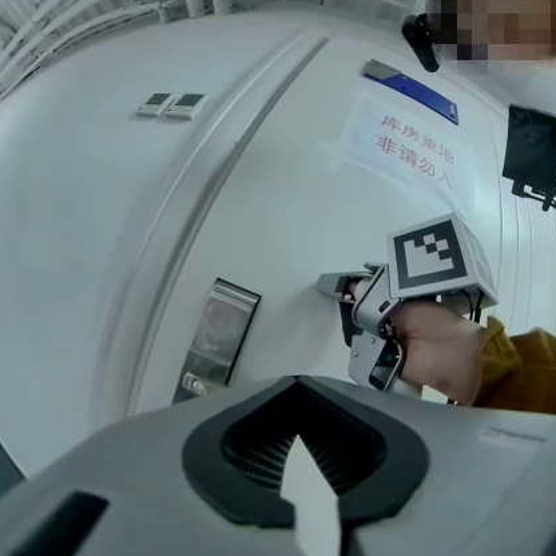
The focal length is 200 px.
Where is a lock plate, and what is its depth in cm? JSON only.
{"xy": [217, 338], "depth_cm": 26.8}
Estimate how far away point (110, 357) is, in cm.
27.5
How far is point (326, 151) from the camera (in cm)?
32.7
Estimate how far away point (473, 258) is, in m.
0.113
